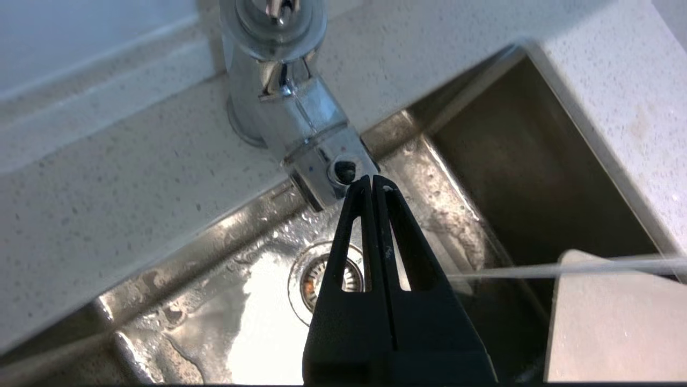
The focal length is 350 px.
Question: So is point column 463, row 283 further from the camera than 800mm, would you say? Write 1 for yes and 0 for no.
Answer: 0

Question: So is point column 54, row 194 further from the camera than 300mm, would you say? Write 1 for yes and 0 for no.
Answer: 0

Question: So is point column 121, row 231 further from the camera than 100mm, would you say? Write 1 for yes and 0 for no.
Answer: 1

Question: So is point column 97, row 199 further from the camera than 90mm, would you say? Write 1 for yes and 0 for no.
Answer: 1

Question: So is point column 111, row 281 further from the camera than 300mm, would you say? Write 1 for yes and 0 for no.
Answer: 0

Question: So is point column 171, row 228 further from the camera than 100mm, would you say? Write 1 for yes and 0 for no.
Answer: 1

